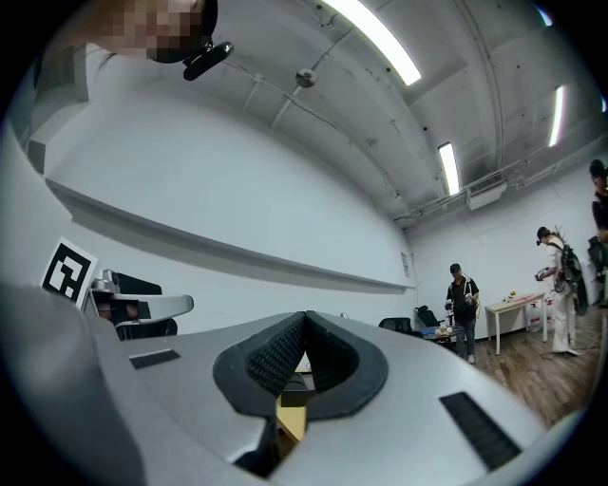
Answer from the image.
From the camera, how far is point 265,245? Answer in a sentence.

Its depth is about 0.98 meters.

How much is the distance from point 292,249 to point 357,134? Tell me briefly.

Around 1.92 meters.

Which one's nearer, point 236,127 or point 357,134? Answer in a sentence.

Point 236,127 is nearer the lens.

